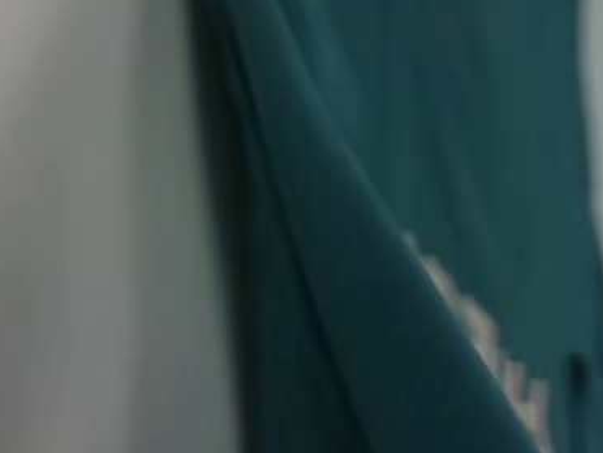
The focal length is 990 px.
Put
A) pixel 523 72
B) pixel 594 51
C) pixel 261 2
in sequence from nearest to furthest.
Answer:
pixel 261 2 → pixel 523 72 → pixel 594 51

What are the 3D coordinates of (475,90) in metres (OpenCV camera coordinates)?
(0.085, -0.067, 0.483)

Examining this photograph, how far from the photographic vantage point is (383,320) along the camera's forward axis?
0.24 m

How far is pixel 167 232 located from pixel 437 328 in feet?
0.22

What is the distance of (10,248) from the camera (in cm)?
19.1

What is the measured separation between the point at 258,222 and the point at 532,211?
0.970 ft

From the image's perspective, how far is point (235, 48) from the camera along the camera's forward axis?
0.873 ft

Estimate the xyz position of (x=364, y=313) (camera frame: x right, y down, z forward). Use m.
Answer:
(0.015, 0.021, 0.242)

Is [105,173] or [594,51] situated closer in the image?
[105,173]

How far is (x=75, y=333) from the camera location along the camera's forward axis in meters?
0.20

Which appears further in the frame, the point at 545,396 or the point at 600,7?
the point at 600,7

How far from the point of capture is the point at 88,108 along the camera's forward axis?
22.0 cm

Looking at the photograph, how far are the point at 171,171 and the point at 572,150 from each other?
0.47 m

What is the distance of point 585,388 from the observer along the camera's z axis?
1.792ft

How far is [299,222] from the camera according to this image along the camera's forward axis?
0.25m

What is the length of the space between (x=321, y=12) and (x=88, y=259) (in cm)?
15.8

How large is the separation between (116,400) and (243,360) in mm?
50

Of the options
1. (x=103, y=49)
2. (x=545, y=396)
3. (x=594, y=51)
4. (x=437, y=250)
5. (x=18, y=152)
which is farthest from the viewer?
(x=594, y=51)

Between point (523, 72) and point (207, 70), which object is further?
point (523, 72)

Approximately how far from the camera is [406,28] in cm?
41.4

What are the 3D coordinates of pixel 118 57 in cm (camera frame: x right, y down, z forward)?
(-4.3, -3.9, 23.3)

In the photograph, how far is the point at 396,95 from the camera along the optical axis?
38.7 centimetres

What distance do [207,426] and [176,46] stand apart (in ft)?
0.32
